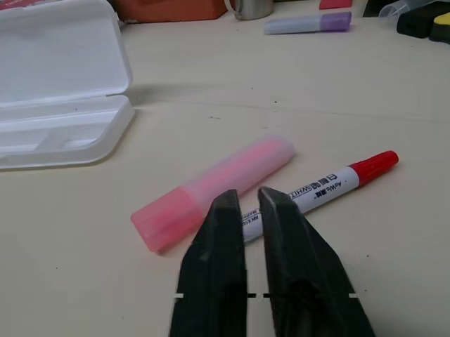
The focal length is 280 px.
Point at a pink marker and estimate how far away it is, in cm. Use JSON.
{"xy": [167, 219], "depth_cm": 15.6}
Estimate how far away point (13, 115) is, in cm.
31.5
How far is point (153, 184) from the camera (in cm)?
20.1
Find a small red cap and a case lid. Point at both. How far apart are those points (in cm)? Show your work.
Small red cap: pixel (369, 168), depth: about 16.5 cm
Case lid: pixel (63, 52), depth: about 27.4 cm
Offset in the image plane: about 27.3 cm
Depth offset = 27.4 - 16.5 = 10.9 cm
Distance = sqrt(offset in the image plane^2 + depth offset^2) = sqrt(27.3^2 + 10.9^2) = 29.4 cm
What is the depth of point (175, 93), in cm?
30.9
